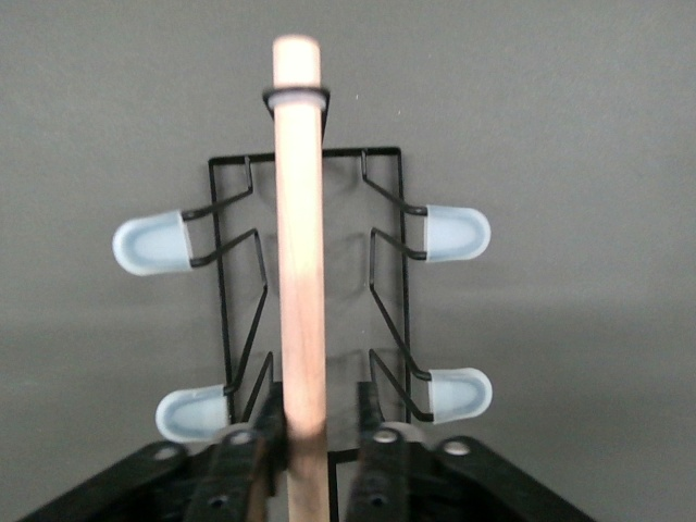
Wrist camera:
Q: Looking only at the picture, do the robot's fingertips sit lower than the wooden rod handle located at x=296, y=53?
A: Yes.
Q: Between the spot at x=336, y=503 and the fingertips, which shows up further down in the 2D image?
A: The spot at x=336, y=503 is further down in the 2D image.
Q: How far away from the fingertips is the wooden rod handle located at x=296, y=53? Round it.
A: I estimate 0.13 m.
